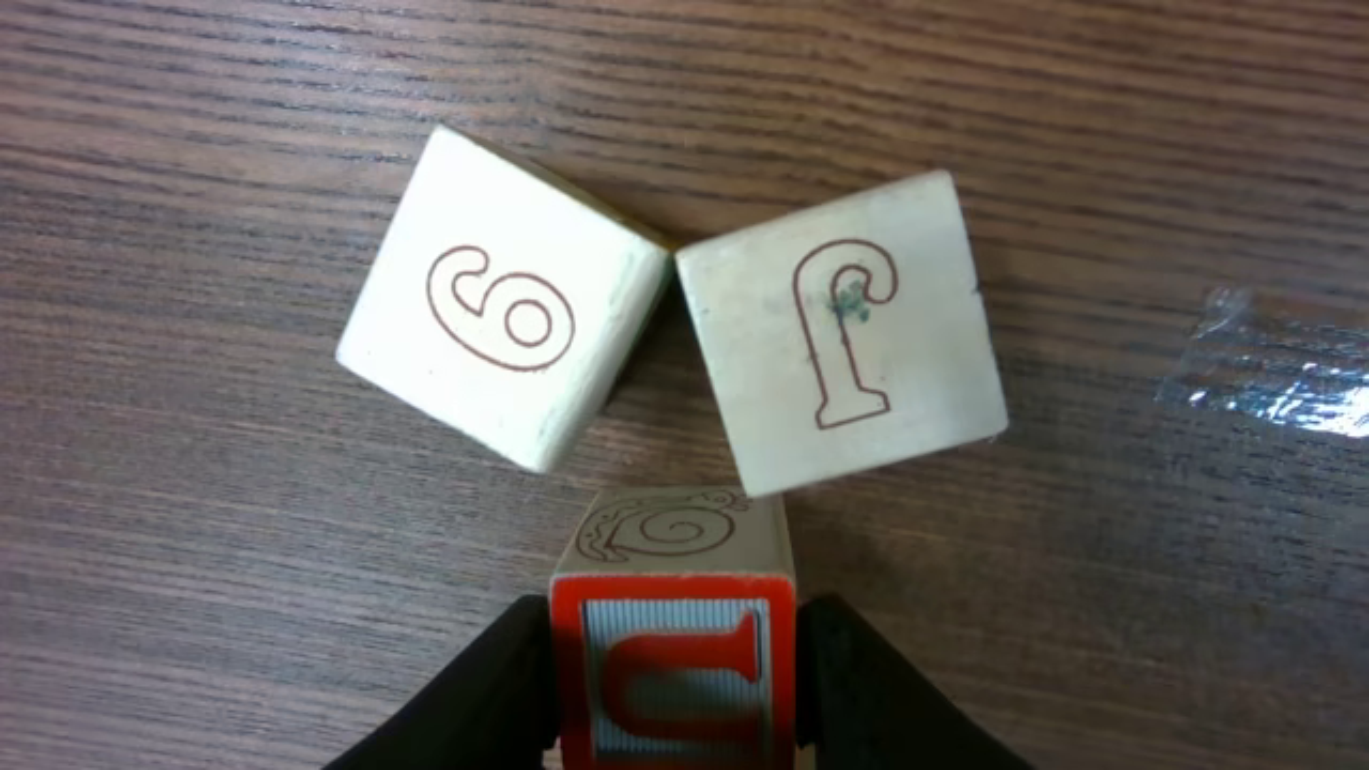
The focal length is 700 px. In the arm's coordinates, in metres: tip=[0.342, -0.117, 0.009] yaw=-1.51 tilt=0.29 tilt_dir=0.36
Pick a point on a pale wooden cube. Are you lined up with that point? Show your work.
Pale wooden cube: at (672, 580)
Going straight down, the gripper lands at: (679, 632)
Error right in the picture ≈ 0.001 m
Error up in the picture ≈ 0.014 m
Picture right, in the arm's axes = (cos(yaw), sin(yaw)) = (cos(-1.51), sin(-1.51)) = (0.061, -0.998)
Picture up, in the arm's axes = (-sin(yaw), cos(yaw)) = (0.998, 0.061)
Move = error right · picture right + error up · picture up = 0.001 · (0.061, -0.998) + 0.014 · (0.998, 0.061) = (0.014, 0.000) m
New position = tip + move = (0.342, -0.117) + (0.014, 0.000) = (0.356, -0.117) m
Distance to move = √(0.014² + 0.000²) = 0.014 m
Lined up (within 0.02 m)? 0.014 < 0.02, so yes
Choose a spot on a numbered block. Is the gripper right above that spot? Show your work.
Numbered block: at (516, 279)
Going straight down, the gripper lands at: (679, 632)
Error right in the picture ≈ -0.017 m
Error up in the picture ≈ 0.047 m
Picture right, in the arm's axes = (cos(yaw), sin(yaw)) = (cos(-1.51), sin(-1.51)) = (0.061, -0.998)
Picture up, in the arm's axes = (-sin(yaw), cos(yaw)) = (0.998, 0.061)
Move = error right · picture right + error up · picture up = -0.017 · (0.061, -0.998) + 0.047 · (0.998, 0.061) = (0.046, 0.020) m
New position = tip + move = (0.342, -0.117) + (0.046, 0.020) = (0.388, -0.097) m
Distance to move = √(0.046² + 0.020²) = 0.050 m
Lined up (within 0.02 m)? 0.050 ≥ 0.02, so no
